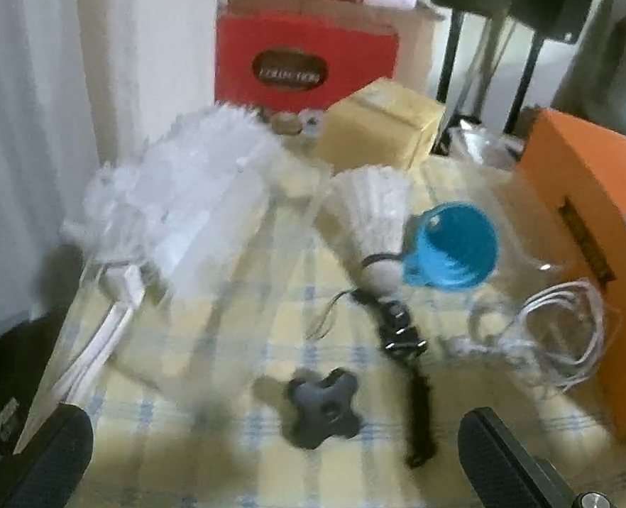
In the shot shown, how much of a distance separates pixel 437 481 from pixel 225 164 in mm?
248

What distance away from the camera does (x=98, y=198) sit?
0.233 metres

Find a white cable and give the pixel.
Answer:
(548, 335)

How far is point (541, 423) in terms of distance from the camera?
0.765 ft

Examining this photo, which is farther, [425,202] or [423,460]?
[425,202]

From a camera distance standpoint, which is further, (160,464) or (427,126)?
(427,126)

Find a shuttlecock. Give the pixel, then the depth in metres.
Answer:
(367, 208), 0.295 metres

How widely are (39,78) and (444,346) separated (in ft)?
1.312

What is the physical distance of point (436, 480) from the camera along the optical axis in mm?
201

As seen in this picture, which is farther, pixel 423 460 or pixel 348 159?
pixel 348 159

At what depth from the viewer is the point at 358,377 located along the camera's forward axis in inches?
9.62

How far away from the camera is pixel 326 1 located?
0.649m

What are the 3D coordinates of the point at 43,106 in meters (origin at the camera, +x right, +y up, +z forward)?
(-0.248, 0.144, 0.339)

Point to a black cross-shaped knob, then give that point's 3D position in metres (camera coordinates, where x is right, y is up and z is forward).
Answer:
(324, 408), at (0.007, -0.076, 0.207)

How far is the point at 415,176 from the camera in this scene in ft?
1.368

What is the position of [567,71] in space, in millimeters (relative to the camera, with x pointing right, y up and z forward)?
(746, 538, 1039)

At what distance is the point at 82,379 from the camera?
8.48 inches

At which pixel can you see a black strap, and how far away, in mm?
[419,416], 225 mm

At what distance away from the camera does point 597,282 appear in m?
0.276

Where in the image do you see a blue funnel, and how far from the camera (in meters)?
[452, 247], 0.327 meters

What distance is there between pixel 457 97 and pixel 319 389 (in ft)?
3.795

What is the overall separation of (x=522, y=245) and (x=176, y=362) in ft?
0.996
